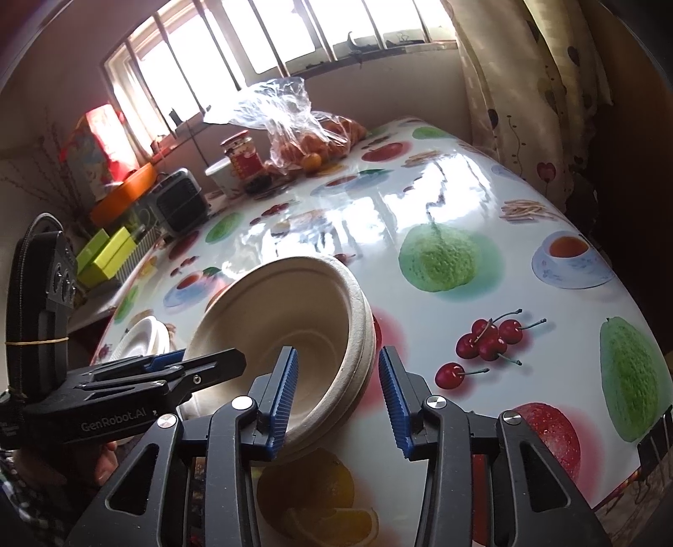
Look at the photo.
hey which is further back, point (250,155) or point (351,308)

point (250,155)

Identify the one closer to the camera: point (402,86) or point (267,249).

point (267,249)

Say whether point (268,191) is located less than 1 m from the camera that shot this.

yes

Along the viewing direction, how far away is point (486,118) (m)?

~0.497 m

